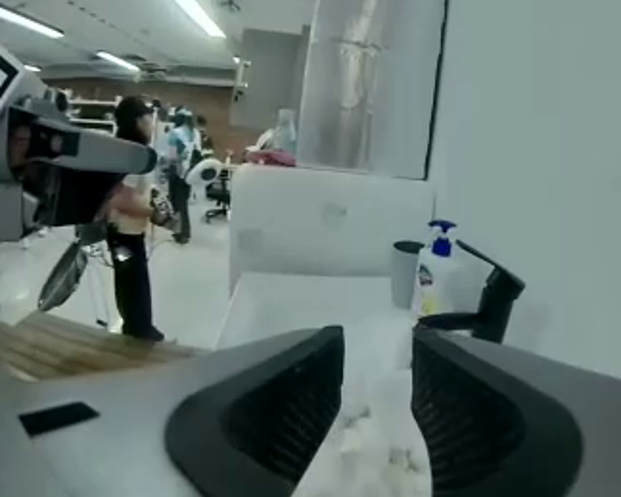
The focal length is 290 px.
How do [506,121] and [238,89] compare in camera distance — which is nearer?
[506,121]

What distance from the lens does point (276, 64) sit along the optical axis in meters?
1.056

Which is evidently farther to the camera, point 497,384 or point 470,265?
point 470,265

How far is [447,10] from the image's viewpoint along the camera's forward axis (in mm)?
576

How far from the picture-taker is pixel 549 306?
1.028 feet

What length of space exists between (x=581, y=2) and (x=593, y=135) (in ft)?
0.650

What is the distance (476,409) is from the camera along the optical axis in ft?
0.233

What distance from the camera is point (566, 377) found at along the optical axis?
5.8 cm

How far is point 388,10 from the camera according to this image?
0.589 metres

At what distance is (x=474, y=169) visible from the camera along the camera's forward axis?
502 millimetres

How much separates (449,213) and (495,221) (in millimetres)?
172

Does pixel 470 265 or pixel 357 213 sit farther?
pixel 357 213

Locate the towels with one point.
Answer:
(365, 490)

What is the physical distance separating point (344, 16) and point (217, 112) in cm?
526.0

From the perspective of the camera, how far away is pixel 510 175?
391 millimetres

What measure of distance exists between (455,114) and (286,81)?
0.775 m

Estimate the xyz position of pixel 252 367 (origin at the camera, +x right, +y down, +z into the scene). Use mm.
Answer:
(-17, 34, 85)

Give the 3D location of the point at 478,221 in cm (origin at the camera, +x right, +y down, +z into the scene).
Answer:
(32.0, -4.2, 49.2)
